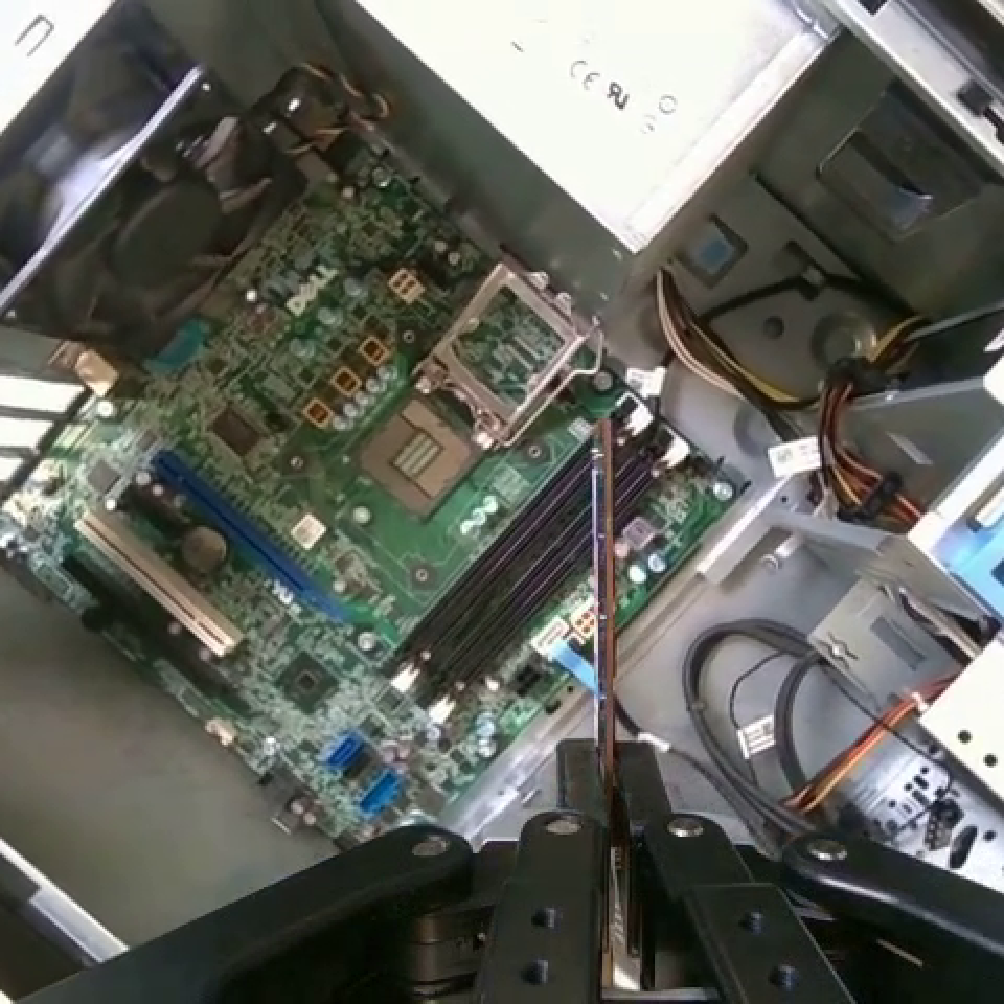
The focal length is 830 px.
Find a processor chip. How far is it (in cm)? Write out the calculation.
Pixel: (415, 454)
Edge pixels: (382, 425), (452, 487)
Size in the image = sqrt((452 - 382)^2 + (487 - 425)^2) = 94 px
True size ≈ 4.1 cm
Depth = focal length * true size / size in the image = 830 * 4.1 / 94 = 36.2 cm
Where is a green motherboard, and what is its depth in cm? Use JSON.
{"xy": [350, 576], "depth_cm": 37.2}
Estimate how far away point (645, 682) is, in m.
0.39
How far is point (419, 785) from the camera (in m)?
0.38
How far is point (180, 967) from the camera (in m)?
0.08
